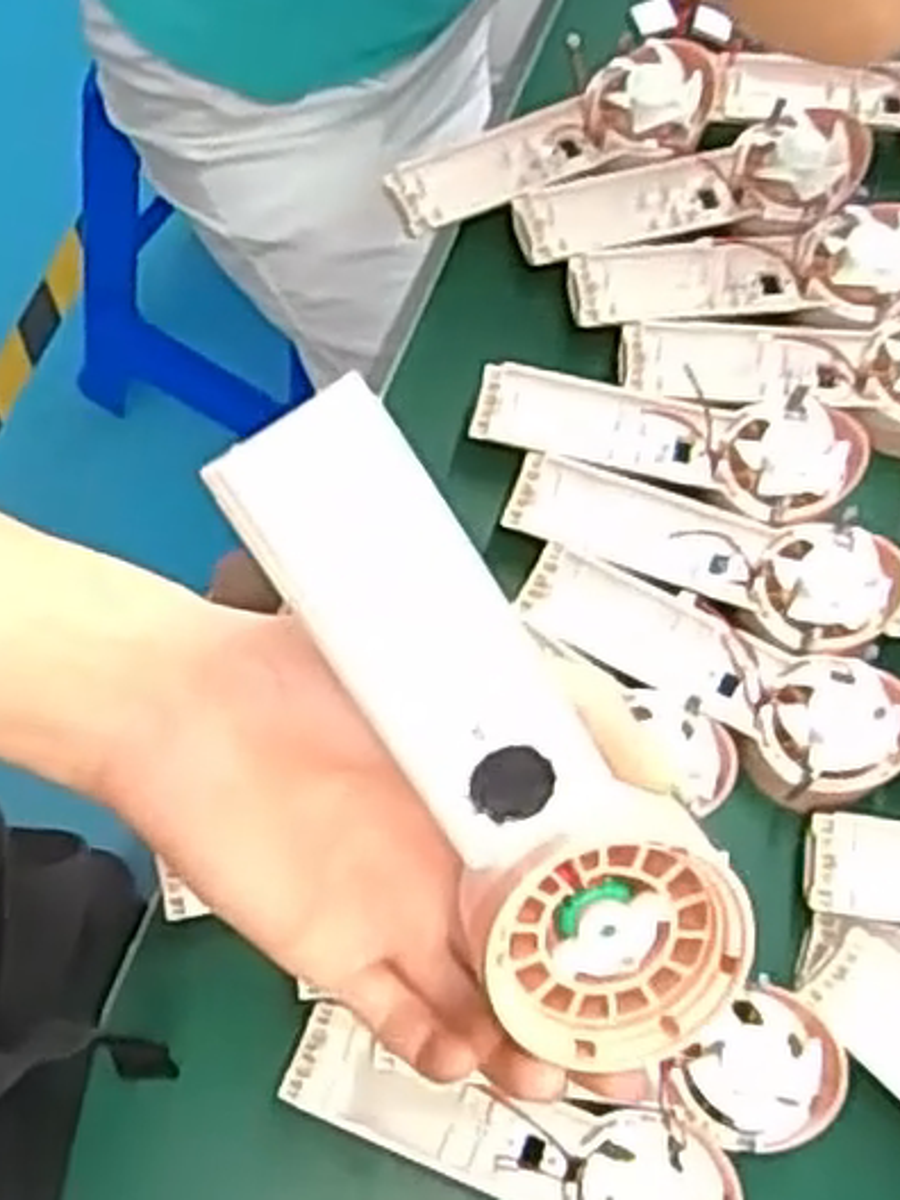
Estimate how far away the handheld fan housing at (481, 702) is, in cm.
33.4
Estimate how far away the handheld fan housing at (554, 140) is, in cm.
75.6
